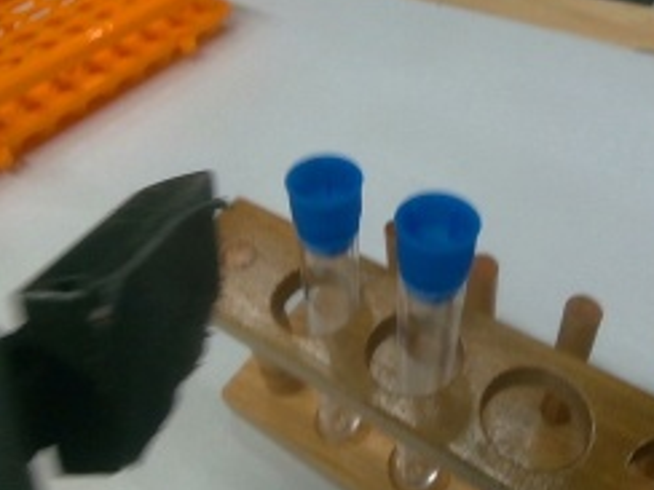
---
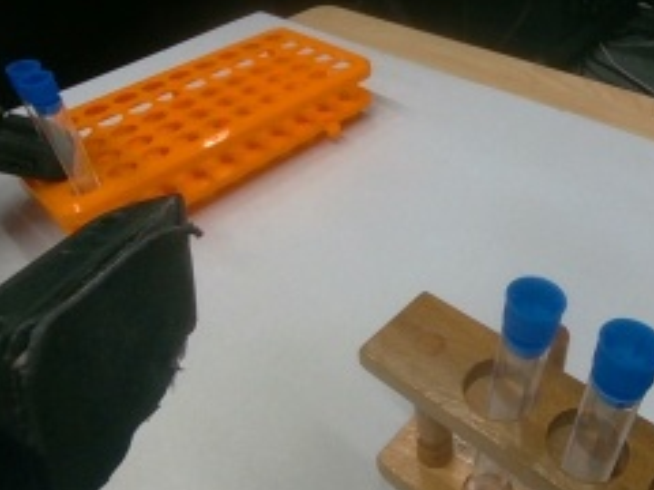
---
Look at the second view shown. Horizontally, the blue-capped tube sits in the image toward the left.
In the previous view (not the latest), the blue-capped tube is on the right.
